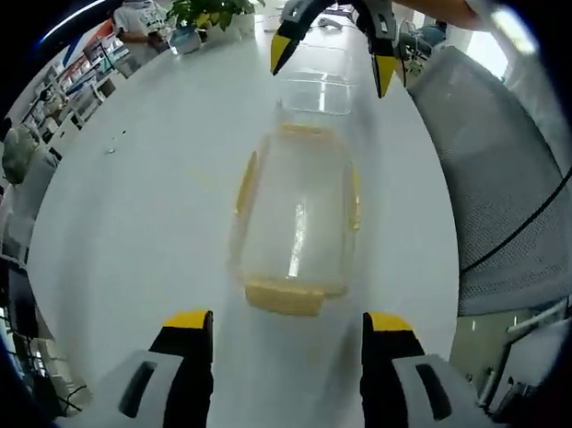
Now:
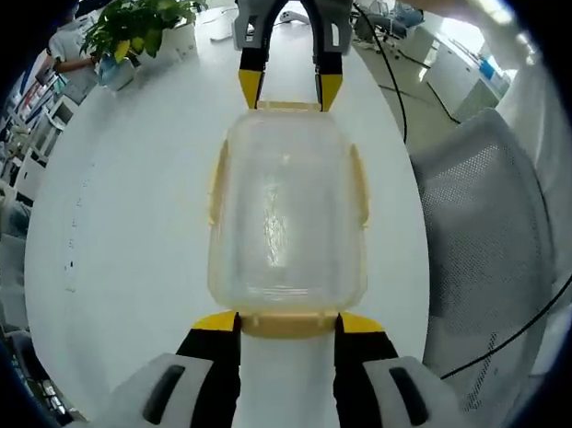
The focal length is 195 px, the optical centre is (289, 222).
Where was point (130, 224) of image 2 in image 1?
[202, 94]
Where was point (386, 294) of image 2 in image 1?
[397, 133]
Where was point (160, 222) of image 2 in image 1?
[231, 90]
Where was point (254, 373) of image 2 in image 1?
[282, 161]
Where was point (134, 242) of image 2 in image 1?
[204, 100]
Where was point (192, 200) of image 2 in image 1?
[259, 81]
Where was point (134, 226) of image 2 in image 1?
[207, 94]
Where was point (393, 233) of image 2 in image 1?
[397, 109]
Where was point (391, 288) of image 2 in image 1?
[400, 131]
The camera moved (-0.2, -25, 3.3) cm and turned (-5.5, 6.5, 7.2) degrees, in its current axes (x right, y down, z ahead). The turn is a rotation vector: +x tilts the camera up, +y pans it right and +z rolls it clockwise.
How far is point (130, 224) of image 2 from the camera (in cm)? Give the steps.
In image 1: (202, 94)
Lens distortion: too large to triangulate
Depth ~ 21.0 cm
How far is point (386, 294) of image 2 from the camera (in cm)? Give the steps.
In image 1: (397, 133)
Lens distortion: too large to triangulate
Depth ~ 19.6 cm
